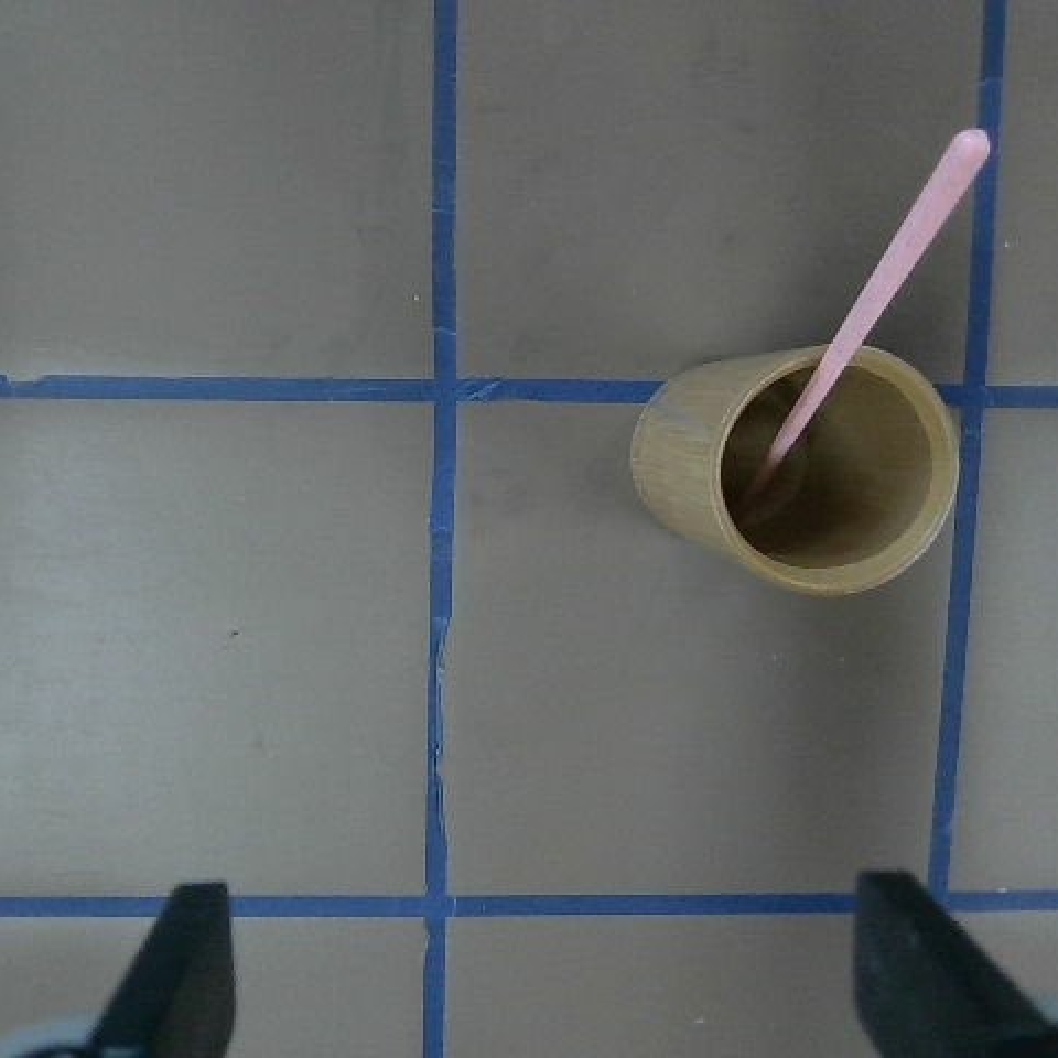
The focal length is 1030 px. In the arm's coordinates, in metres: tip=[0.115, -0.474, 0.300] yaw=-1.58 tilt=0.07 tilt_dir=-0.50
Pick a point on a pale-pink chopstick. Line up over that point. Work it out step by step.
Pale-pink chopstick: pixel (968, 148)
Spot straight below the gripper: (468, 622)
Gap right in the image ~ 0.113 m
Gap up in the image ~ 0.140 m
Image right, in the arm's axes = (cos(yaw), sin(yaw)) = (cos(-1.58), sin(-1.58)) = (-0.009, -1.000)
Image up, in the arm's axes = (-sin(yaw), cos(yaw)) = (1.000, -0.009)
Move = gap right * image right + gap up * image up = 0.113 * (-0.009, -1.000) + 0.140 * (1.000, -0.009) = (0.139, -0.114) m
Goal = tip + move = (0.115, -0.474) + (0.139, -0.114) = (0.254, -0.588) m
Length of the move = sqrt(0.139**2 + (-0.114)**2) = 0.180 m
Lined up to begin with (within 0.02 m)? 0.180 >= 0.02, so no
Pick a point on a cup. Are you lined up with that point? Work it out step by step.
Cup: pixel (860, 494)
Spot straight below the gripper: (468, 622)
Gap right in the image ~ 0.148 m
Gap up in the image ~ 0.056 m
Image right, in the arm's axes = (cos(yaw), sin(yaw)) = (cos(-1.58), sin(-1.58)) = (-0.009, -1.000)
Image up, in the arm's axes = (-sin(yaw), cos(yaw)) = (1.000, -0.009)
Move = gap right * image right + gap up * image up = 0.148 * (-0.009, -1.000) + 0.056 * (1.000, -0.009) = (0.055, -0.149) m
Goal = tip + move = (0.115, -0.474) + (0.055, -0.149) = (0.170, -0.623) m
Length of the move = sqrt(0.055**2 + (-0.149)**2) = 0.159 m
Lined up (within 0.02 m)? 0.159 >= 0.02, so no
